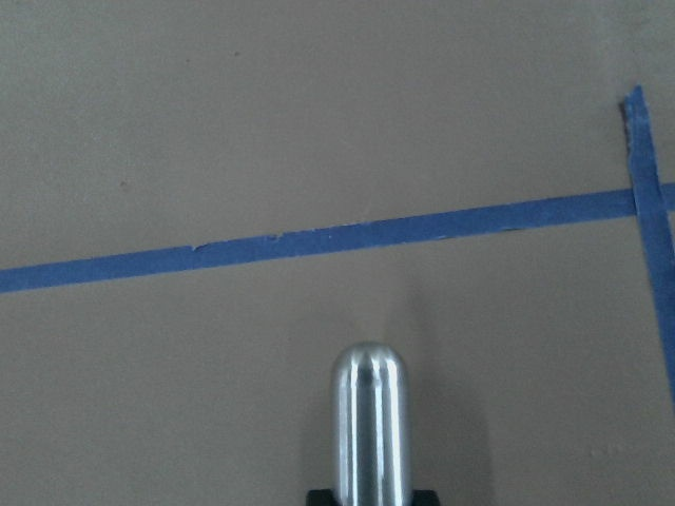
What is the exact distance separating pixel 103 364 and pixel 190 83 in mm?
119

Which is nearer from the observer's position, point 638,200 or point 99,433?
point 638,200

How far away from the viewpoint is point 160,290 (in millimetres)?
195

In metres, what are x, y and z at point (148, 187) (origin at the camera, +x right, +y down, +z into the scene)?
(-0.078, -0.028, 0.200)

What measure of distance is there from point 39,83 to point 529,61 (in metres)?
0.205

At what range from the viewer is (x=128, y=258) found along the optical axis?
7.81 inches

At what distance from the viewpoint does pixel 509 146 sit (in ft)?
0.591

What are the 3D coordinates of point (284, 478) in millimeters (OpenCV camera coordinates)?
(-20, 81, 179)

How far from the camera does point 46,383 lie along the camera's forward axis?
198 mm

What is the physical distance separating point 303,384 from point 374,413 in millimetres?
38

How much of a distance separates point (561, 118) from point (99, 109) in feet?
0.608

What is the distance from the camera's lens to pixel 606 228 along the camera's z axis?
17.2 centimetres

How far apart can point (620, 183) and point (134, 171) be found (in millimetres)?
186

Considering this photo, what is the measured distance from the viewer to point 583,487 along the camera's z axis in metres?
0.163

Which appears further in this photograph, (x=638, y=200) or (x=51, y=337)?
(x=51, y=337)

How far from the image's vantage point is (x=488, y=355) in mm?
173

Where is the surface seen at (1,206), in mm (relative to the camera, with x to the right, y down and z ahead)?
(-145, -21, 210)

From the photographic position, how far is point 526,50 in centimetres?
18.3

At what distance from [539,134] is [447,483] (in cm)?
12.9

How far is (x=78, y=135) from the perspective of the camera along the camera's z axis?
208mm
